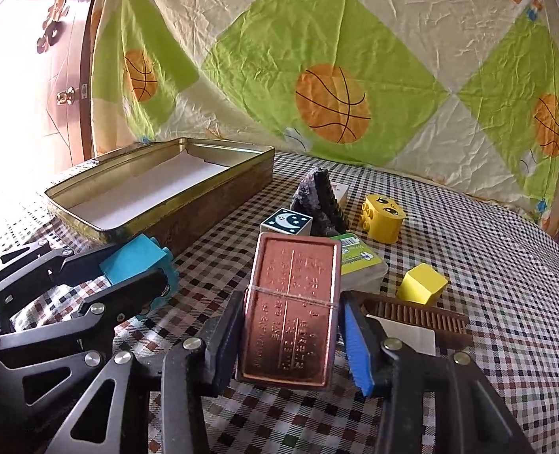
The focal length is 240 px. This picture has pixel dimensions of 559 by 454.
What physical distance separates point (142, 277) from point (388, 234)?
223mm

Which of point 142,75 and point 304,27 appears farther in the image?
point 142,75

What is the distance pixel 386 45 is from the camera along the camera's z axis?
13.03 inches

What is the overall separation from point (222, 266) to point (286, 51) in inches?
16.95

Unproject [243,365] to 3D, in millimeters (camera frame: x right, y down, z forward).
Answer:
(-16, 59, 91)

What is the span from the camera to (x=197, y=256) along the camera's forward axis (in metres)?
0.199

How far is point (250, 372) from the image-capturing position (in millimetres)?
89

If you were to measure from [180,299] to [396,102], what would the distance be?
1.533 ft

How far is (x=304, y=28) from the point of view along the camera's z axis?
35.4cm

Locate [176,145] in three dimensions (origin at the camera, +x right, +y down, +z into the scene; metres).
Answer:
(-0.188, -0.149, 0.397)

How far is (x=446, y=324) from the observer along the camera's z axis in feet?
0.418

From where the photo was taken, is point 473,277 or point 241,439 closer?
point 241,439

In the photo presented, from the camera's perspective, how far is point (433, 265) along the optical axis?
210 millimetres

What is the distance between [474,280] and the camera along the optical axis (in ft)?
0.621

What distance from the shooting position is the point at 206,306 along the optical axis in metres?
0.153

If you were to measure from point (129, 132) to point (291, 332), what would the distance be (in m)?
0.758

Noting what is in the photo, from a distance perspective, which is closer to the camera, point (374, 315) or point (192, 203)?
point (374, 315)
